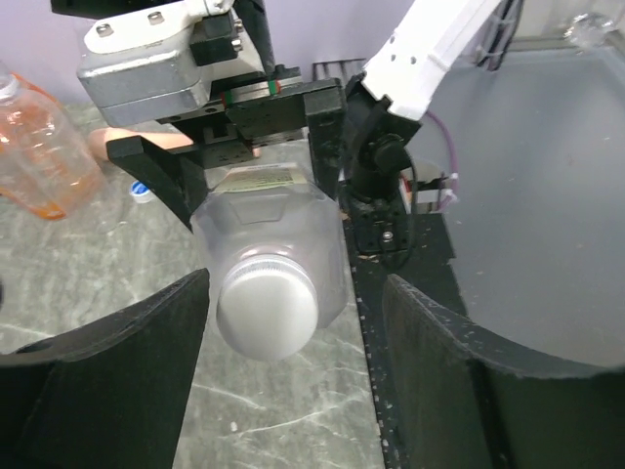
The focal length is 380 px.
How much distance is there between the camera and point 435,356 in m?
0.089

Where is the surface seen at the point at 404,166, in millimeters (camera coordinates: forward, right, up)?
(416, 102, 76)

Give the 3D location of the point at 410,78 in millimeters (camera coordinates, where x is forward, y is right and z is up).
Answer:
(349, 91, 145)

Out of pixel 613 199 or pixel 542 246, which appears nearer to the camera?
pixel 542 246

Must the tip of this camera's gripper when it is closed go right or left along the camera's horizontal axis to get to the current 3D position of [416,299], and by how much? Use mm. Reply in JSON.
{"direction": "right", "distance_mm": 37}

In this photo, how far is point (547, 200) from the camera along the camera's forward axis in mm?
494

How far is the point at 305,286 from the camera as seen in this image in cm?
14.1

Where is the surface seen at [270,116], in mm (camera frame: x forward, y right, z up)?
(206, -22, 65)

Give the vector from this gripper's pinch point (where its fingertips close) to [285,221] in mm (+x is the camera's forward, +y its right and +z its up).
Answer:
(27, -6, 25)

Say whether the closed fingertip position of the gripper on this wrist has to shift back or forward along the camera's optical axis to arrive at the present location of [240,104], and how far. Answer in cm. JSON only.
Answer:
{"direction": "forward", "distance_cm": 4.1}

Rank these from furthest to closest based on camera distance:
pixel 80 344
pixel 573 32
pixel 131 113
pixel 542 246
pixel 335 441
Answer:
pixel 573 32 > pixel 542 246 > pixel 335 441 > pixel 131 113 > pixel 80 344

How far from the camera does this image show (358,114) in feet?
1.271

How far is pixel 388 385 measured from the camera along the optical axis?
0.374 meters

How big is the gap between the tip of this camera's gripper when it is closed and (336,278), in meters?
0.050

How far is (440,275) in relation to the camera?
436 millimetres

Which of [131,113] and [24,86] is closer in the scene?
[131,113]

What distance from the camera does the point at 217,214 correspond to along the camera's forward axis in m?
0.181

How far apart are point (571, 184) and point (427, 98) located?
11.08 inches

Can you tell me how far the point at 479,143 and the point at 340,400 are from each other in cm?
41.0

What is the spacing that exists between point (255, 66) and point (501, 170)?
0.444m

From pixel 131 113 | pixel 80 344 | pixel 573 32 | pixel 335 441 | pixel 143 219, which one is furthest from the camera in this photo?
pixel 573 32

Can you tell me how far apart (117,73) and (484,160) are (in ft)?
1.675

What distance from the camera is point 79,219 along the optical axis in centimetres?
49.3

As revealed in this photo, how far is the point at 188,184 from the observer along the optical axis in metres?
0.240

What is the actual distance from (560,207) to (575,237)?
0.153 feet

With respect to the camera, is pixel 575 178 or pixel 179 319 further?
pixel 575 178

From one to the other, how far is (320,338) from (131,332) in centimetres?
33.0
